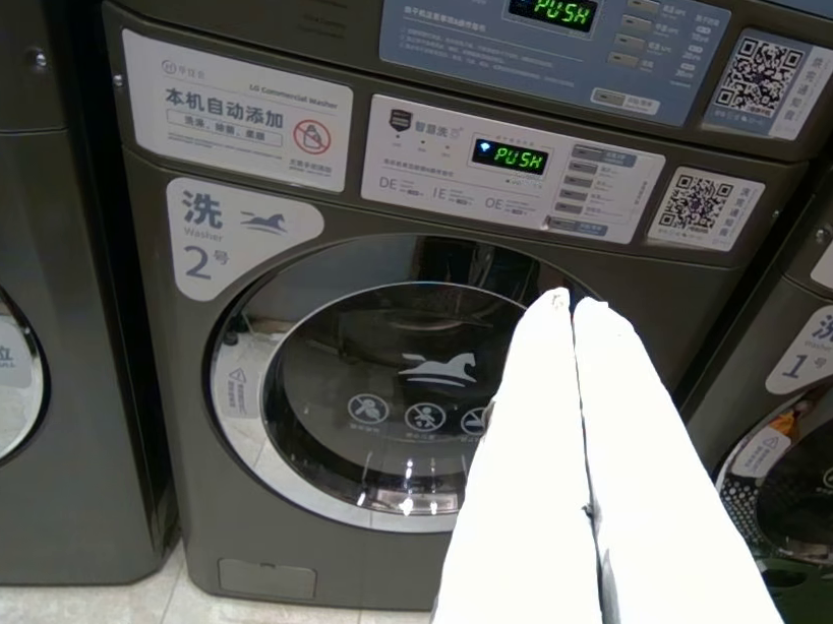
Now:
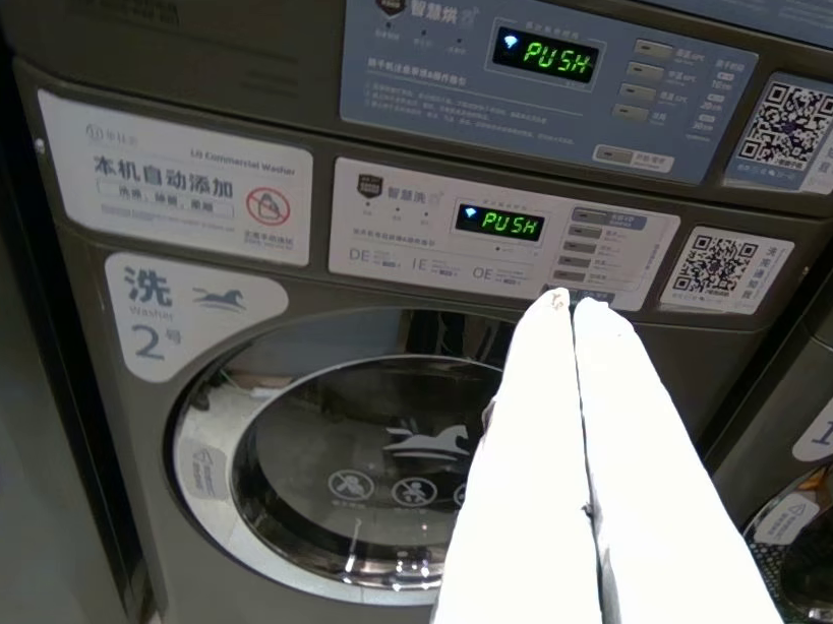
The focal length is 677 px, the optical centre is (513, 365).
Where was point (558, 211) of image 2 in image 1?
[561, 148]
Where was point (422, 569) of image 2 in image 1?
[431, 496]
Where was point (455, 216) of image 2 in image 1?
[471, 150]
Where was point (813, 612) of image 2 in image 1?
[784, 548]
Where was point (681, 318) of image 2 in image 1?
[666, 252]
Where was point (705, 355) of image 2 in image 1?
[687, 288]
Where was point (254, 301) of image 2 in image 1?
[294, 224]
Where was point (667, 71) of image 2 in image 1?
[654, 24]
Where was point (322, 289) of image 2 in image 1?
[354, 214]
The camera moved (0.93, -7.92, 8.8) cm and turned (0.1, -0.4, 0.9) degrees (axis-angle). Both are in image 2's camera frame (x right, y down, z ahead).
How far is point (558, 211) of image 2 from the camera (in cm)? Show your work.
Match in image 1: (561, 148)
Lens distortion: small
With the camera's turn undone = (561, 148) rotated by (-0.1, 0.4, -0.9) degrees = (562, 148)
Disparity in y = 148 − 211 = -63 px
Pixels from centre = 148 − 365 = -217 px
Depth = (focal length × move down − pixels from centre × move ahead) / disparity = (677 × (-7.92) − (-217) × 8.8) / (-63) = (-5361.84 − (-1909.6)) / (-63) = -3452.24 / (-63) = 54.8 cm
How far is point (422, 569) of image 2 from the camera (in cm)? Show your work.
Match in image 1: (431, 496)
Lens distortion: small
With the camera's turn undone = (431, 496) rotated by (-0.1, 0.4, -0.9) degrees = (438, 498)
Disparity in y = 498 − 569 = -71 px
Pixels from centre = 498 − 365 = 133 px
Depth = (focal length × move down − pixels from centre × move ahead) / disparity = (677 × (-7.92) − 133 × 8.8) / (-71) = (-5361.84 − 1170.4) / (-71) = -6532.24 / (-71) = 92.0 cm
